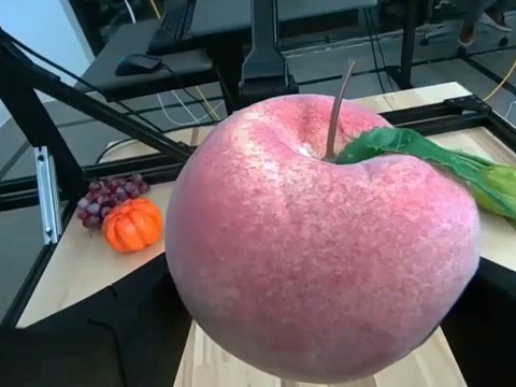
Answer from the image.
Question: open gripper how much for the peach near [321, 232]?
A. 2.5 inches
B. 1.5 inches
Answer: A. 2.5 inches

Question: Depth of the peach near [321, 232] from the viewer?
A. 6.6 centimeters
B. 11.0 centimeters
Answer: A. 6.6 centimeters

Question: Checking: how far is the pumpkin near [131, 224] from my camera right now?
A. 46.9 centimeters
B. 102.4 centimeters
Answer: A. 46.9 centimeters

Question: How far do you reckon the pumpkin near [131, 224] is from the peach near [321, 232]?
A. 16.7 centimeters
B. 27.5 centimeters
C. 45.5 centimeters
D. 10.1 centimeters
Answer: C. 45.5 centimeters

